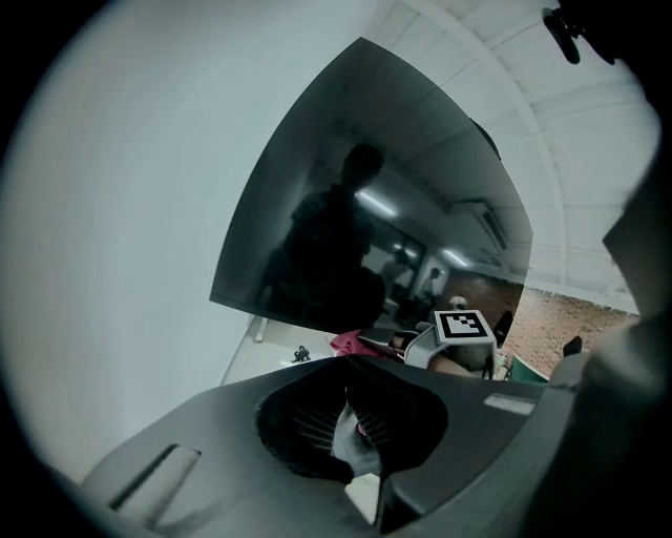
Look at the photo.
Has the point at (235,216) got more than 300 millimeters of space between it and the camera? No.
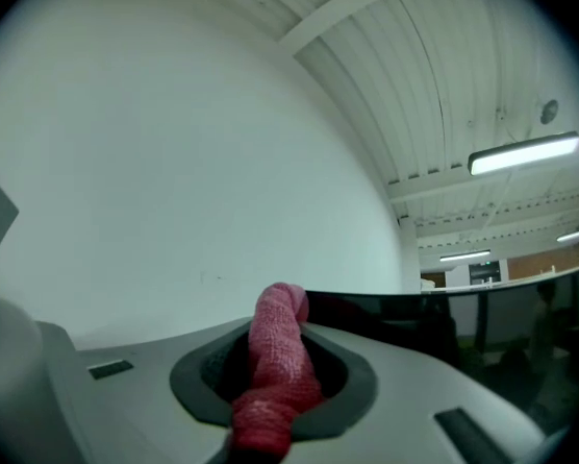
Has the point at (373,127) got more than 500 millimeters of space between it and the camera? Yes.
